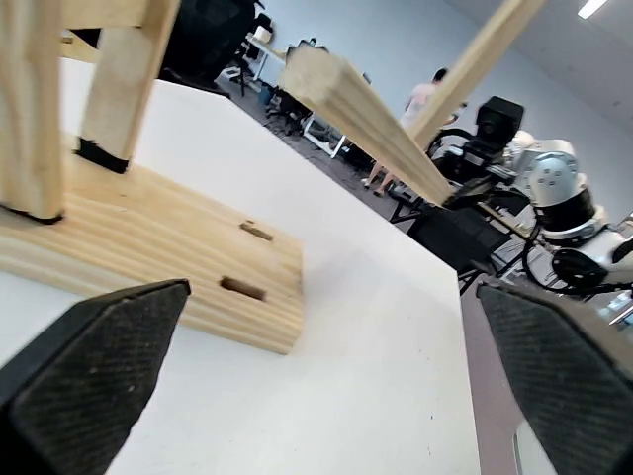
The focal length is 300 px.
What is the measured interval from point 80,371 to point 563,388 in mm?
93

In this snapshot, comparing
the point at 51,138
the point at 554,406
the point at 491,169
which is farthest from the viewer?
the point at 491,169

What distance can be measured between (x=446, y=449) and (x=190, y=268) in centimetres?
26.2

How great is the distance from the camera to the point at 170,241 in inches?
9.10

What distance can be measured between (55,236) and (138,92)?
4.82 inches

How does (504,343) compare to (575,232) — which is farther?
(575,232)

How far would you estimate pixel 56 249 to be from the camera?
0.179 metres

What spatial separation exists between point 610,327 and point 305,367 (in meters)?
0.215

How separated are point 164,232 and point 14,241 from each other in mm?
84

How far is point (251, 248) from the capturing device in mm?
286

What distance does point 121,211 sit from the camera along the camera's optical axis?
22.9cm

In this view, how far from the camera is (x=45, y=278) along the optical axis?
0.184 meters

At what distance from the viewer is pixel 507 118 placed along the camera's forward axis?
34.2 centimetres

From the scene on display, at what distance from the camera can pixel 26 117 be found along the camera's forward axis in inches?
5.66

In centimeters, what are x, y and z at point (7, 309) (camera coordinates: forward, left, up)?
(16.4, 17.7, -2.6)

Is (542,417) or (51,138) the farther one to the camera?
(51,138)

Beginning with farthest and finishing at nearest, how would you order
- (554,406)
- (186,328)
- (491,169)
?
(491,169) → (186,328) → (554,406)

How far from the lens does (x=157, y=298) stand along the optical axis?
8.0cm

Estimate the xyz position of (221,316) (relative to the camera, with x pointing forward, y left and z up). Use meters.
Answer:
(0.214, 0.076, -0.039)

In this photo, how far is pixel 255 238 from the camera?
30.5 centimetres

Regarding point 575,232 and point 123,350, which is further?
point 575,232

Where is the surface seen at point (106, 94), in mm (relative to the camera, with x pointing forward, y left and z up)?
(226, 167, 126)

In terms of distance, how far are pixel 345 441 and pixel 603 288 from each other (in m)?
0.399
